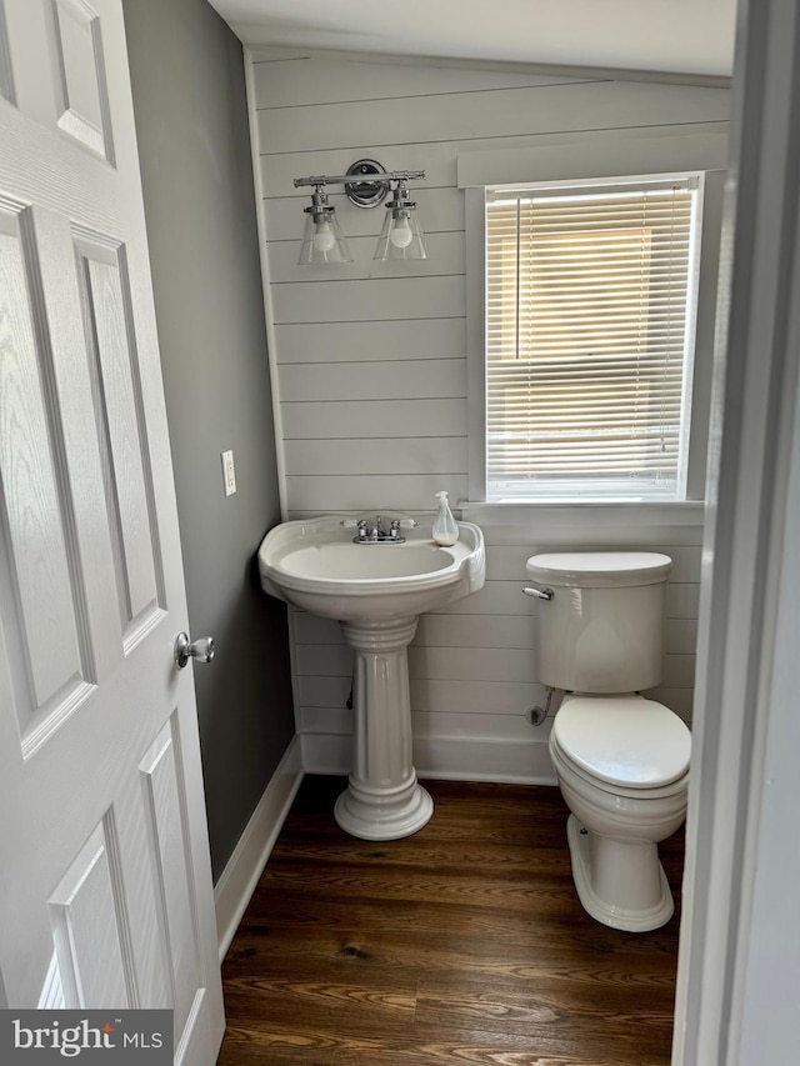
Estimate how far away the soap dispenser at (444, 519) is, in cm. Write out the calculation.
Opposite edges: (444, 492), (444, 547)
Real span ~ 16.4 cm
Apparent span = 547 - 492 = 55 px
Focal length ~ 730 px
Distance = focal length * real span / apparent span = 730 * 16.4 / 55 = 217.7 cm
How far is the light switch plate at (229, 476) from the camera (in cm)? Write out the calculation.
Opposite edges: (226, 450), (231, 495)
Real span ~ 11.8 cm
Apparent span = sqrt((231 - 226)**2 + (495 - 450)**2) = 45 px
Distance = focal length * real span / apparent span = 730 * 11.8 / 45 = 191.4 cm
